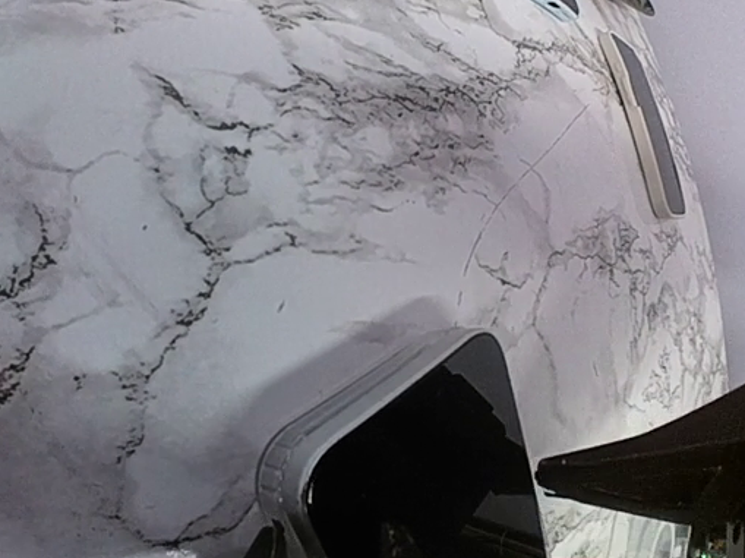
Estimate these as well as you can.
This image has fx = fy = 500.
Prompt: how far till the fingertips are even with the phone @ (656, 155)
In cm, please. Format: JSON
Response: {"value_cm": 24.7}

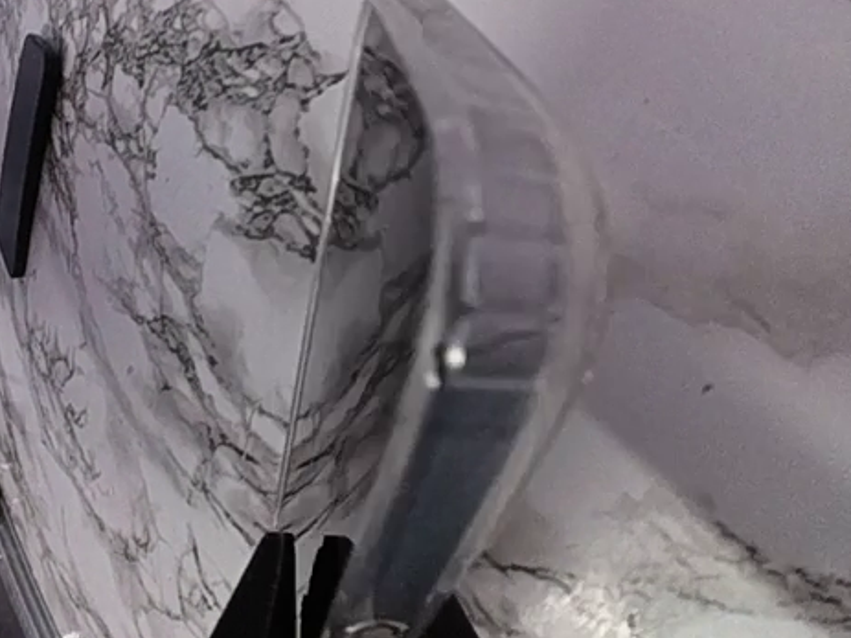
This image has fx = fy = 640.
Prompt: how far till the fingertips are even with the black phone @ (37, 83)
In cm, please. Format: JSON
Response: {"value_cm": 27.3}

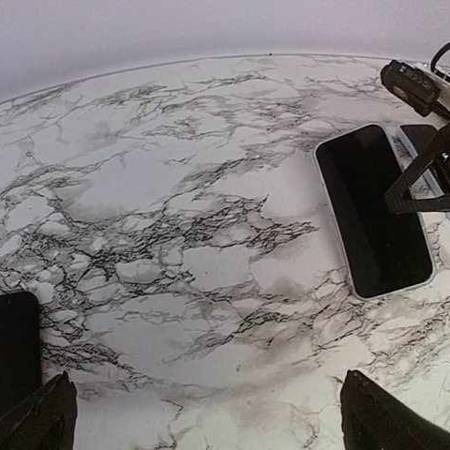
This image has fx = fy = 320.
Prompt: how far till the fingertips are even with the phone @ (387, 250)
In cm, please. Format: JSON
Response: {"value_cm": 15.1}

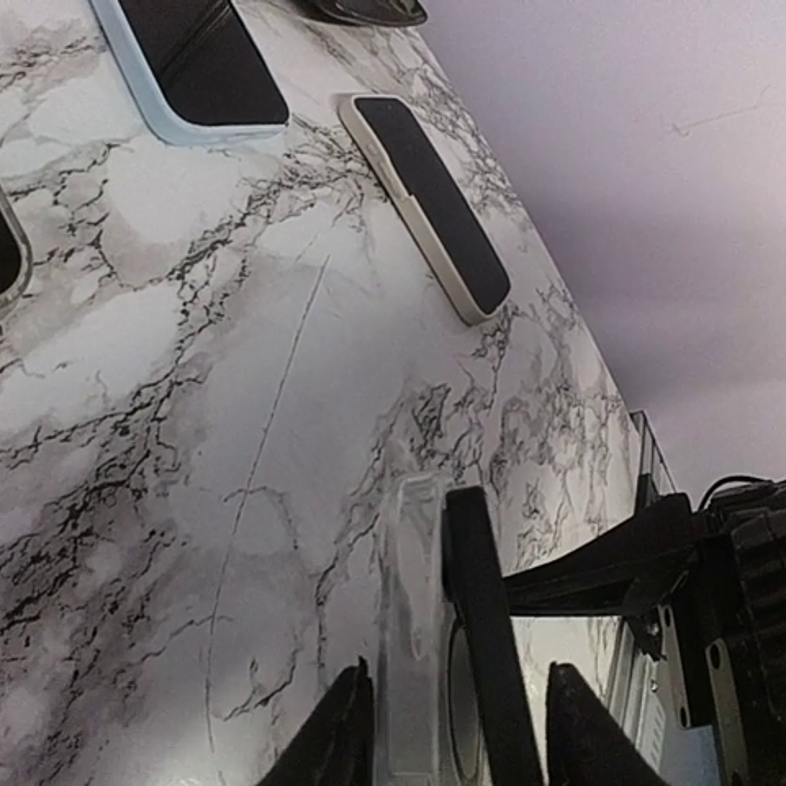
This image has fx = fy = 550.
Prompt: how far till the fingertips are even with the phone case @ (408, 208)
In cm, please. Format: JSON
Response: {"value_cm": 23.9}

